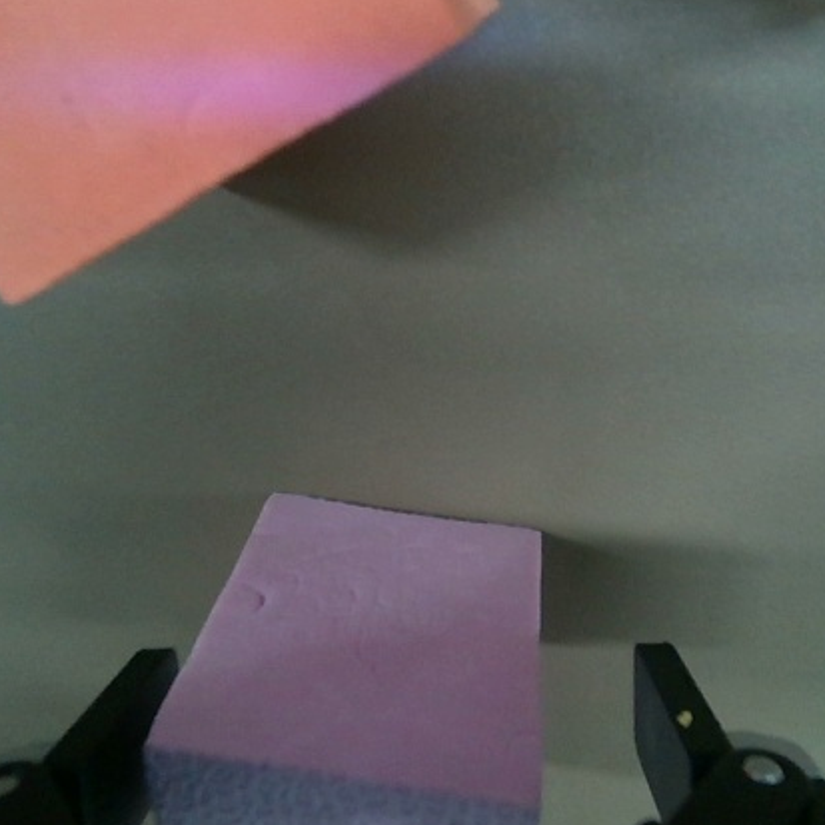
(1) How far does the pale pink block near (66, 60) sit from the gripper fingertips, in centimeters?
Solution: 13.1
